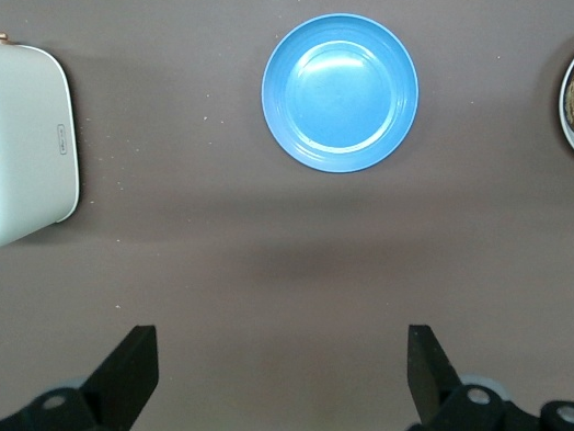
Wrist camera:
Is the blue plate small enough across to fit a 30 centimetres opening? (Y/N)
Y

